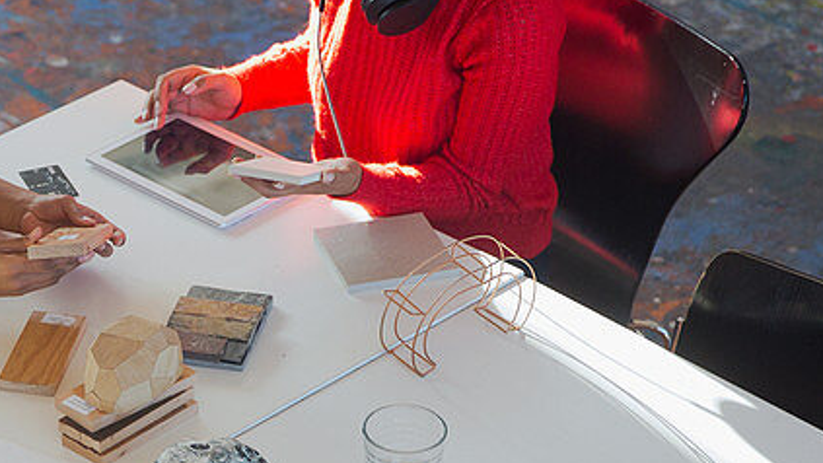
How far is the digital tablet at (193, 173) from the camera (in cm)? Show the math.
Edge pixels: (89, 157), (275, 202)
Actual size ≈ 28.2 cm
Apparent size = √((275 − 89)² + (202 − 157)²) = 191 px
Focal length ≈ 1800 px
Distance = focal length × actual size / apparent size = 1800 × 28.2 / 191 = 265.8 cm
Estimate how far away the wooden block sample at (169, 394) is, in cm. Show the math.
Edge pixels: (58, 409), (191, 388)
Actual size ≈ 15.8 cm
Apparent size = √((191 − 58)² + (409 − 388)²) = 135 px
Distance = focal length × actual size / apparent size = 1800 × 15.8 / 135 = 210.7 cm
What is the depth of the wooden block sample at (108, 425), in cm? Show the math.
Edge pixels: (59, 413), (194, 403)
Actual size ≈ 15.9 cm
Apparent size = √((194 − 59)² + (413 − 403)²) = 135 px
Distance = focal length × actual size / apparent size = 1800 × 15.9 / 135 = 212.0 cm
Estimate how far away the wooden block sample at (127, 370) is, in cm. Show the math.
Edge pixels: (130, 314), (130, 412)
Actual size ≈ 11.5 cm
Apparent size = 412 − 314 = 98 px
Distance = focal length × actual size / apparent size = 1800 × 11.5 / 98 = 211.2 cm
